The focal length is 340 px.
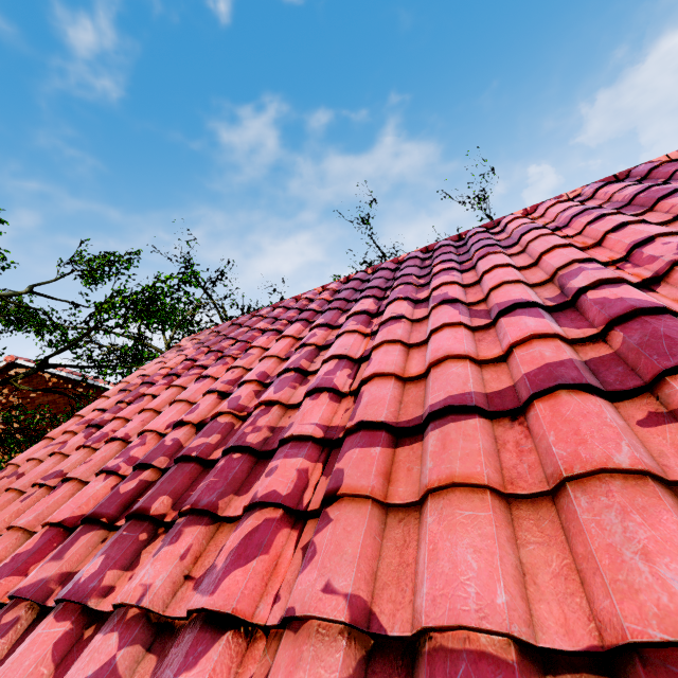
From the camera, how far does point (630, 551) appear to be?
0.94 m

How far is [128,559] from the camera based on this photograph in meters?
1.91

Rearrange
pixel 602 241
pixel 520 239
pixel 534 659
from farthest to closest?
pixel 520 239
pixel 602 241
pixel 534 659

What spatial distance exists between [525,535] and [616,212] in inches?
132

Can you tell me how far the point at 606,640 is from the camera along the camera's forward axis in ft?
2.81

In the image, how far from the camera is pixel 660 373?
1.44m

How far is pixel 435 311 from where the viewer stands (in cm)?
297

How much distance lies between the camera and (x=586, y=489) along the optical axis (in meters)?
1.16

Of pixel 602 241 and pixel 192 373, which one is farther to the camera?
pixel 192 373

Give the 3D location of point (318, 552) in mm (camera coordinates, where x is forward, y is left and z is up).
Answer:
(1364, 83, -859)

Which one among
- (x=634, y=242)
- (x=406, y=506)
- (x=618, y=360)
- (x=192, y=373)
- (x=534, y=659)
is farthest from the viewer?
(x=192, y=373)

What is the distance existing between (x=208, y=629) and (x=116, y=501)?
1.59 meters

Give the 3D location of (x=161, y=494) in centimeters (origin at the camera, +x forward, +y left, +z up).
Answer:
(226, 118, -103)

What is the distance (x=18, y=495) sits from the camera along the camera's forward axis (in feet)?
11.7

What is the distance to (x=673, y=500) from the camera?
3.50 ft

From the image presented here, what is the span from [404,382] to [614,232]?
7.46 feet

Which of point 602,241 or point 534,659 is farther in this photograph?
point 602,241

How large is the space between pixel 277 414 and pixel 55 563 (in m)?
1.59

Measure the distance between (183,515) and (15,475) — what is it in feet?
11.9

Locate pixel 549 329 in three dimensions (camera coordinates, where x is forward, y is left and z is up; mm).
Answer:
(2002, -1242, 53)

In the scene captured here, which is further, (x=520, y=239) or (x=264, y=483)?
(x=520, y=239)

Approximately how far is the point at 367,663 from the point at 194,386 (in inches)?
138

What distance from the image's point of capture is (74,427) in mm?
4707
